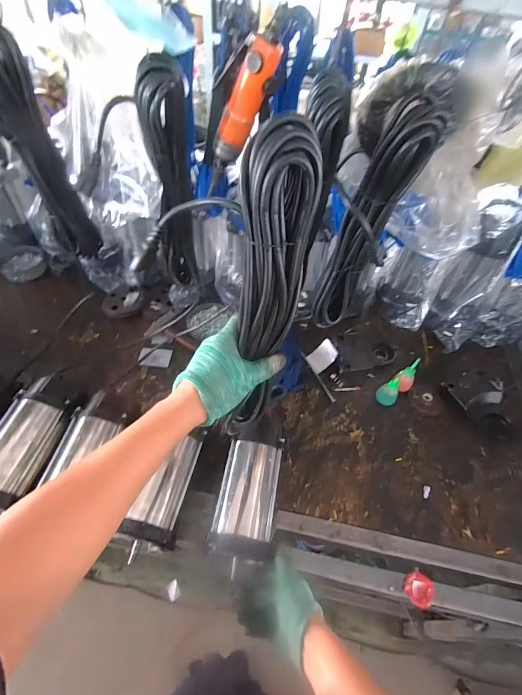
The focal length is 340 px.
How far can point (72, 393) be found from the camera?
0.731m

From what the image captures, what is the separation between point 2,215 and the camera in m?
1.052

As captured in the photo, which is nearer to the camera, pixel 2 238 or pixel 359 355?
pixel 359 355

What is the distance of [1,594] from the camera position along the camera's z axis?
262 millimetres

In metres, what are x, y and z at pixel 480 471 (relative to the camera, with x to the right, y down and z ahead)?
(0.501, 0.282, 0.773)

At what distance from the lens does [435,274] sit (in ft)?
3.203

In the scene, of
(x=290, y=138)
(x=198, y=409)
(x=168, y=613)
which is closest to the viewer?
(x=290, y=138)

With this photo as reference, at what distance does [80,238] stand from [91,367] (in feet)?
1.107

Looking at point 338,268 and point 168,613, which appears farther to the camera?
point 168,613

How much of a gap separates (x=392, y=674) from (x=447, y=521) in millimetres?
943

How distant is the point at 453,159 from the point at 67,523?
66.7 cm

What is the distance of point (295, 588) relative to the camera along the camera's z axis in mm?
494

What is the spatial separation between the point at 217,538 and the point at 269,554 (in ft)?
0.295

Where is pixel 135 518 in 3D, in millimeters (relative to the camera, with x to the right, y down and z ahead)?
(-211, 287, 569)

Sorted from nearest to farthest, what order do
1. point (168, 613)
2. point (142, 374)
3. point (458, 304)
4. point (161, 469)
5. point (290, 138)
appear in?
point (290, 138) < point (161, 469) < point (142, 374) < point (458, 304) < point (168, 613)

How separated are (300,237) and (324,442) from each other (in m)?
0.588

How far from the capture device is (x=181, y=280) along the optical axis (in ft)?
2.161

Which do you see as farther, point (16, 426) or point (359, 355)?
point (359, 355)

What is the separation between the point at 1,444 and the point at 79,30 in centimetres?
66.8

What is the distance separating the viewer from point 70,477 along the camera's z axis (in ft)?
0.991

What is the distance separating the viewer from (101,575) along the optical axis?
128.0cm

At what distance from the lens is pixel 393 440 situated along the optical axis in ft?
2.696

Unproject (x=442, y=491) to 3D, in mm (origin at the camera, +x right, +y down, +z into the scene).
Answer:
(396, 315, 740)
